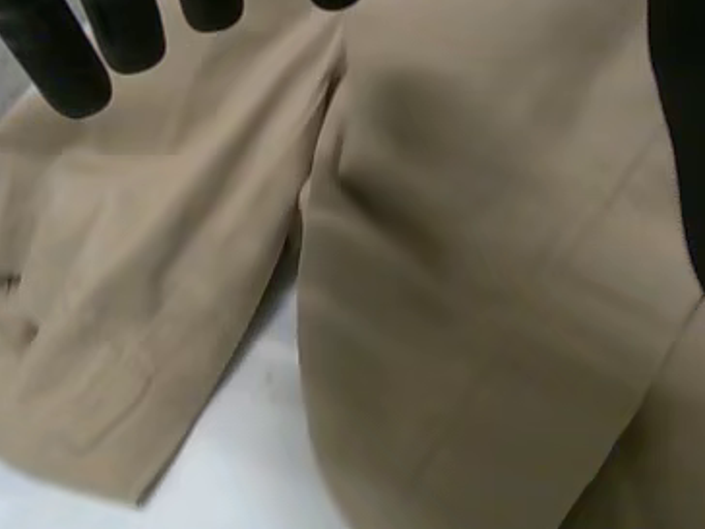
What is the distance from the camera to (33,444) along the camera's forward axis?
284 mm

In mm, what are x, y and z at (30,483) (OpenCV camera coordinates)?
(-123, 83, 287)

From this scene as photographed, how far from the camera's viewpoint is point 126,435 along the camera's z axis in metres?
0.257

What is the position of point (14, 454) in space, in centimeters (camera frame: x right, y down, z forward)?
(-13.1, 7.3, 29.1)

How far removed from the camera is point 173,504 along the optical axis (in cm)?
23.7

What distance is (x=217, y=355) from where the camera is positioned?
0.845 ft

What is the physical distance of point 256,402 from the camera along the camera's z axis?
0.801ft

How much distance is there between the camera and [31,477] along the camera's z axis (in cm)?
28.5

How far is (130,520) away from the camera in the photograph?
243 mm

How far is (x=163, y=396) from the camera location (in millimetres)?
257

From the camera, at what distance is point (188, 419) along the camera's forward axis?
25.2cm
